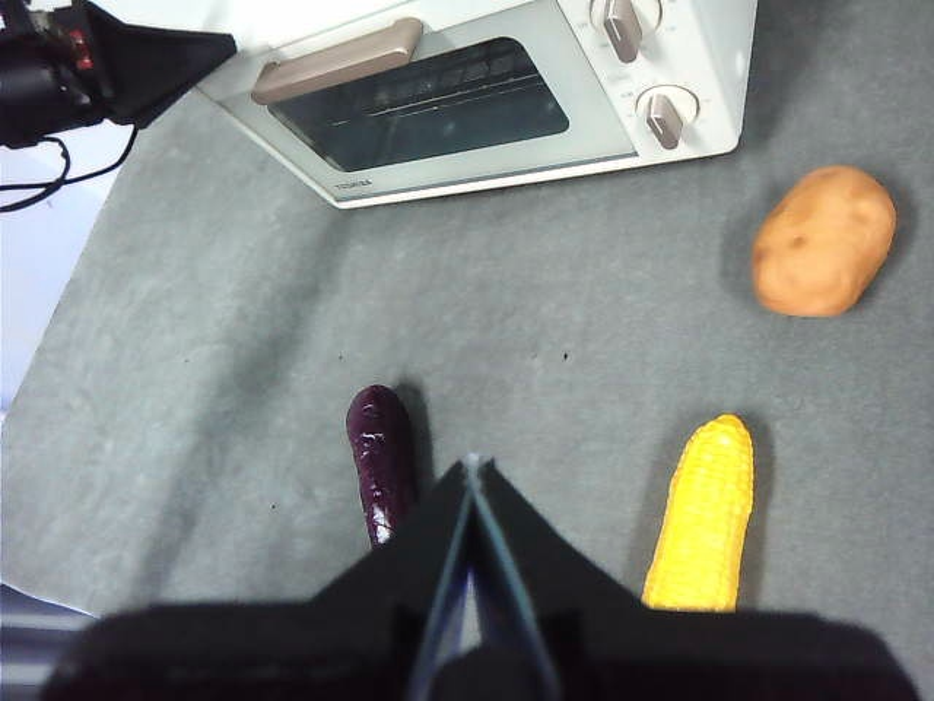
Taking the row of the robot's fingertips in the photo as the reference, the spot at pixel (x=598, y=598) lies below it.
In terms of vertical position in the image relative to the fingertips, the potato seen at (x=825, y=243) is further up.
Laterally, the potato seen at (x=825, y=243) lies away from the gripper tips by 0.18 m to the right.
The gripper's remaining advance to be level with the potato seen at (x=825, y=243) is 0.23 m.
